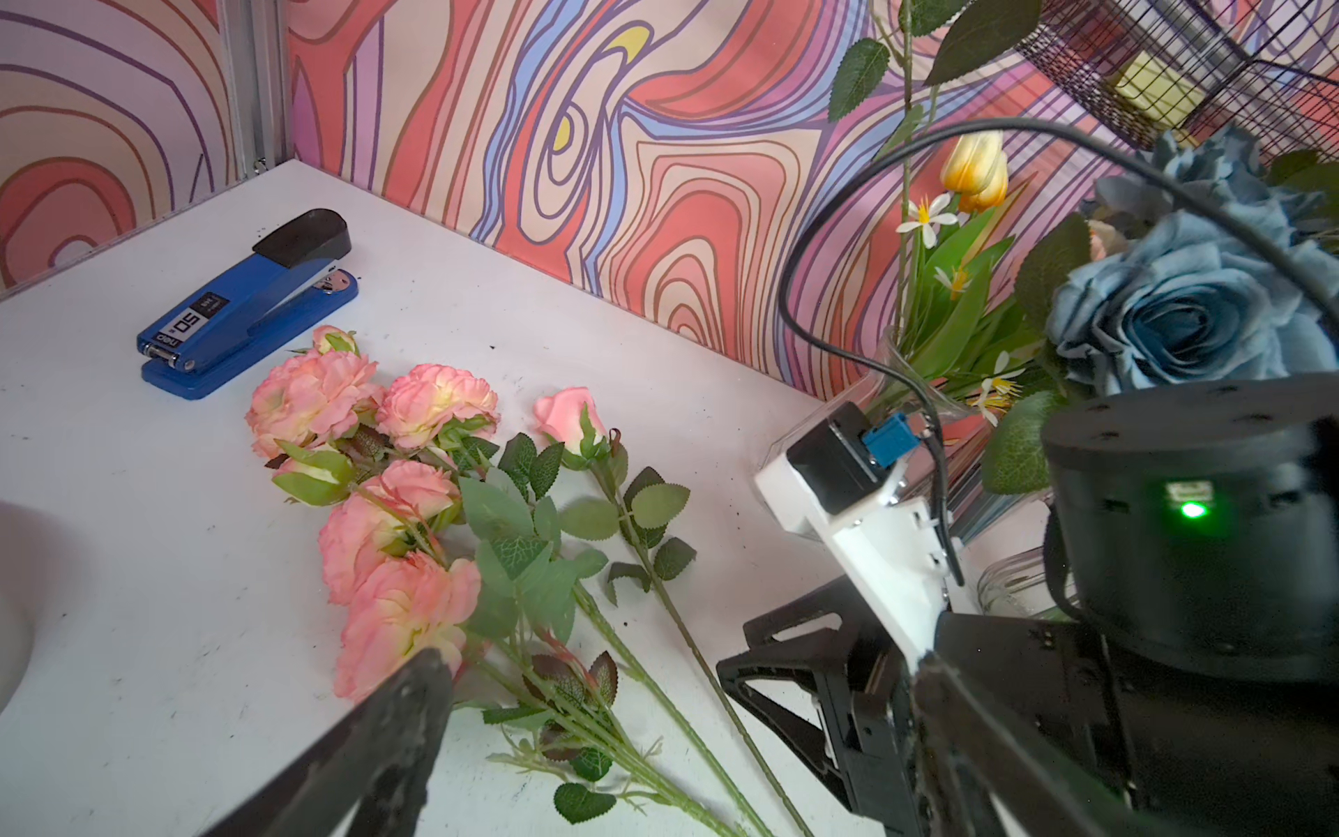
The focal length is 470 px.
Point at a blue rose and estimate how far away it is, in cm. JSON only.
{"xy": [1183, 309], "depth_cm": 18.2}
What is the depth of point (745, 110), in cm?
47.7
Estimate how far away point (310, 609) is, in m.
0.241
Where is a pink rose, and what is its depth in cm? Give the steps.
Pixel: (411, 605)
Edge pixels: (348, 614), (464, 644)
Span in pixels = √((464 - 348)² + (644 - 614)²) = 120 px
Actual span ≈ 5.2 cm
Depth = focal length · actual span / span in pixels = 470 · 5.2 / 120 = 20.4 cm
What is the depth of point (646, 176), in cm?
51.4
